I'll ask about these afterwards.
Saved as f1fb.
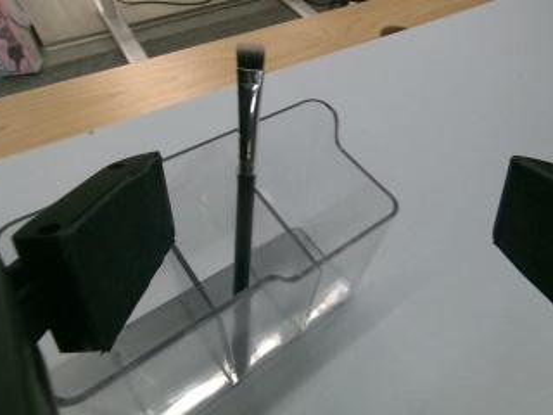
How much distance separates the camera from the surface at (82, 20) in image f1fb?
I'd say 1504 millimeters.
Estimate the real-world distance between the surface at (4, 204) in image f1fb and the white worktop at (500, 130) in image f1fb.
approx 376 millimeters
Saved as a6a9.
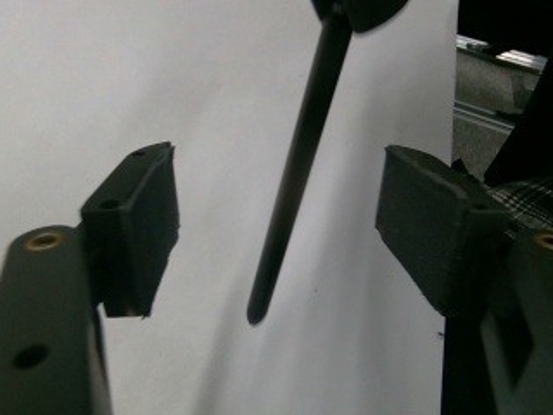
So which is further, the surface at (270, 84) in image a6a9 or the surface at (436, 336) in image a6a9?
Farther: the surface at (270, 84) in image a6a9
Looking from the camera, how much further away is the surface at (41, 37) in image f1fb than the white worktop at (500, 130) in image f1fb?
About 1116 millimeters.
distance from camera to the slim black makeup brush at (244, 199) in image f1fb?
It's roughly 155 millimeters from the lens.
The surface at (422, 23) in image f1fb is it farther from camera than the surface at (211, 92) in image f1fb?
Yes
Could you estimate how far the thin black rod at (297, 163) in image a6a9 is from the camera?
That's 96 millimeters.
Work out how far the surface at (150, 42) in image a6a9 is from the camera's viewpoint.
The camera is 259 millimeters from the surface at (150, 42) in image a6a9.
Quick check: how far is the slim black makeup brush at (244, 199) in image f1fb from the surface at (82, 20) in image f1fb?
Approximately 1690 millimeters.
